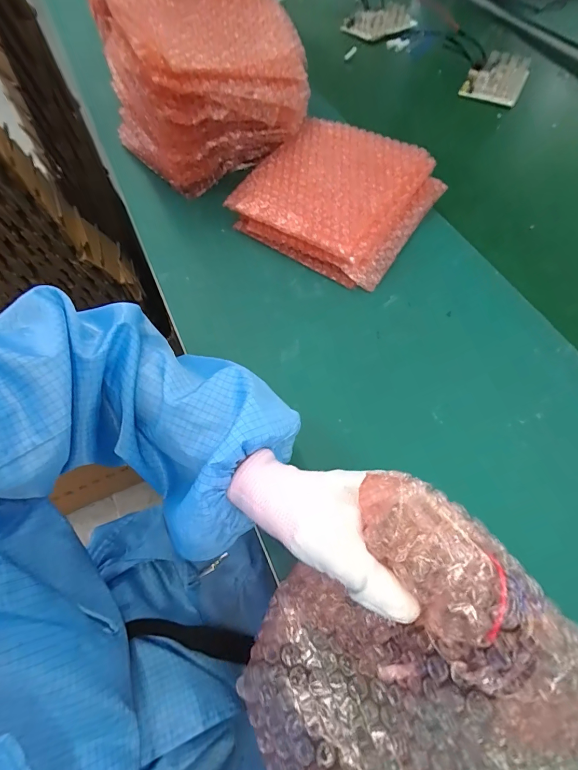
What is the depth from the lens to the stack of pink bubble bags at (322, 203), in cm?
43.8
